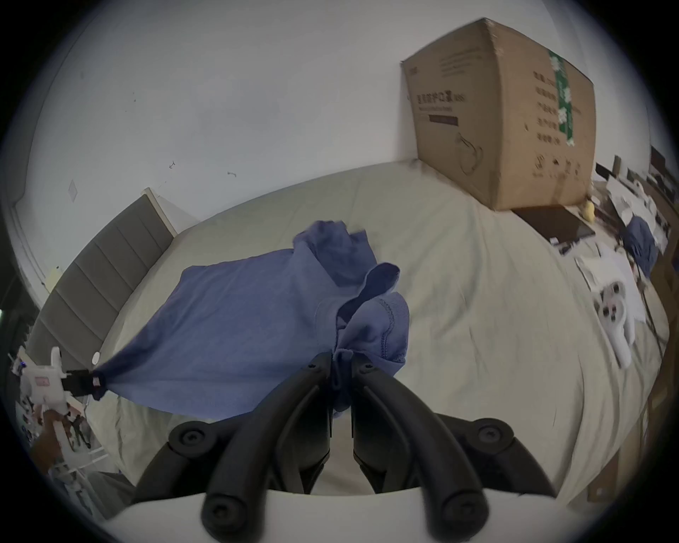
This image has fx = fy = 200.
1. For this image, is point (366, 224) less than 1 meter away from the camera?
yes
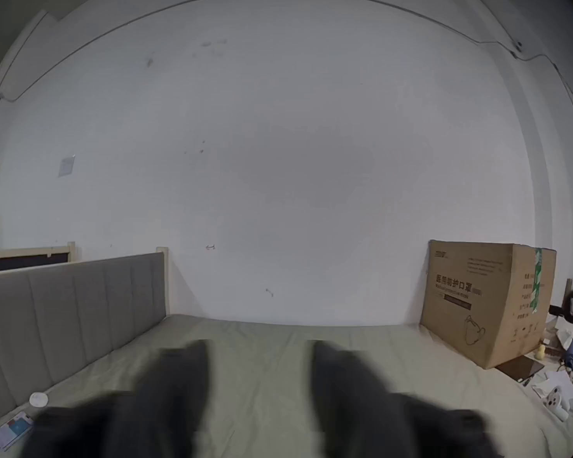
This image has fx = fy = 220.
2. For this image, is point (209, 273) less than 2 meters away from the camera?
yes
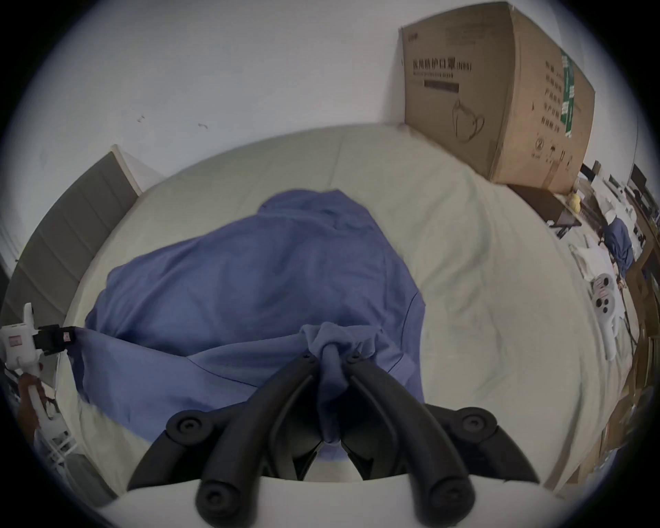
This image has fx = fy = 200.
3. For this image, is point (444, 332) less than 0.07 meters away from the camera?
no
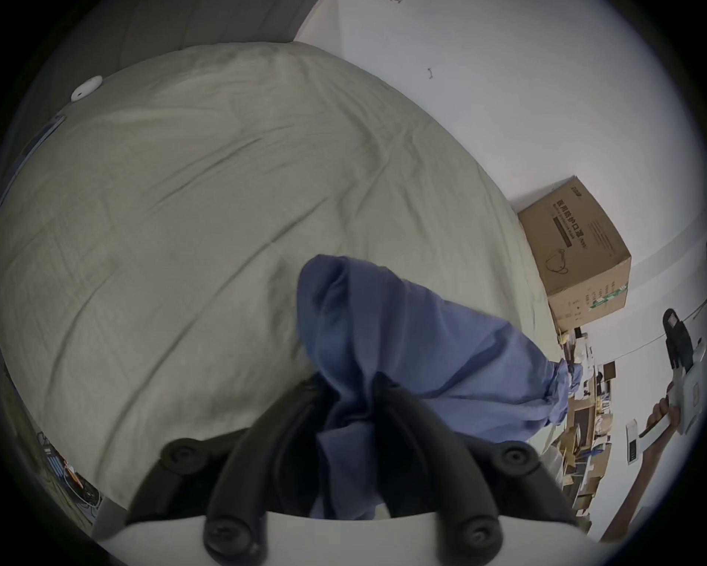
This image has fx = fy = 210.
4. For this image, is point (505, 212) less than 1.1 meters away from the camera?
yes
